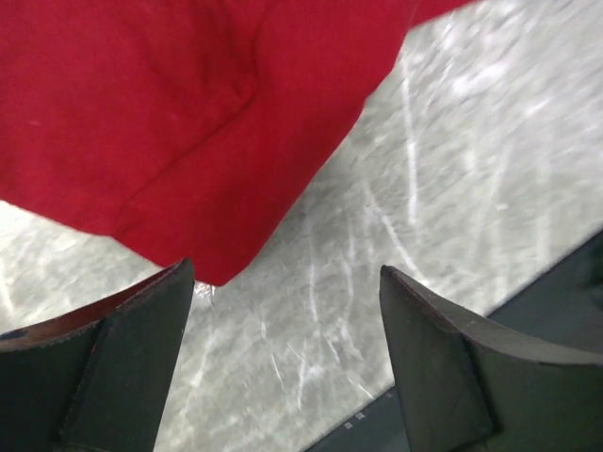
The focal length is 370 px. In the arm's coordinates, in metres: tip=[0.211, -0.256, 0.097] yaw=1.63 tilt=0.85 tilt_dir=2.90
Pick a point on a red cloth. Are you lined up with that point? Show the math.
Red cloth: at (168, 126)
Going straight down, the gripper lands at: (248, 246)
Error right in the image ≈ -0.046 m
Error up in the image ≈ 0.069 m
Image right, in the arm's axes = (cos(yaw), sin(yaw)) = (cos(1.63), sin(1.63)) = (-0.059, 0.998)
Image up, in the arm's axes = (-sin(yaw), cos(yaw)) = (-0.998, -0.059)
Move = error right · image right + error up · image up = -0.046 · (-0.059, 0.998) + 0.069 · (-0.998, -0.059) = (-0.066, -0.050) m
Goal = tip + move = (0.211, -0.256) + (-0.066, -0.050) = (0.145, -0.306) m
Distance to move = √((-0.066)² + (-0.050)²) = 0.083 m
Lined up (within 0.02 m)? 0.083 ≥ 0.02, so no
